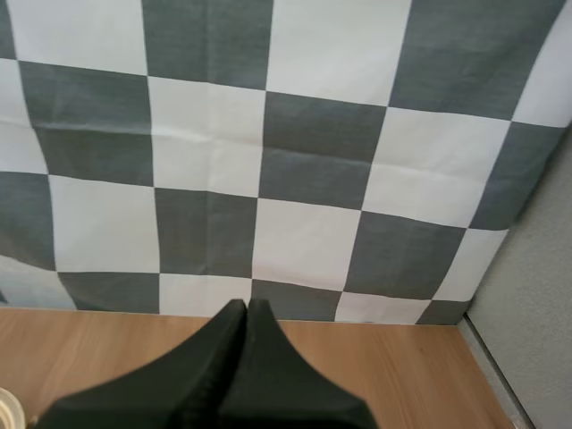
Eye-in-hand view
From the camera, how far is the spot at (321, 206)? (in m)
0.515
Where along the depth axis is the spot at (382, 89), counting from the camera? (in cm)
42.5
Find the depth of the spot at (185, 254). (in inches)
22.2
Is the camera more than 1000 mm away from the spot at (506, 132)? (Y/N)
N
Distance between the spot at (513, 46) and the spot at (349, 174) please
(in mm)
240
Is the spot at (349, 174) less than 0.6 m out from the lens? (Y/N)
Y
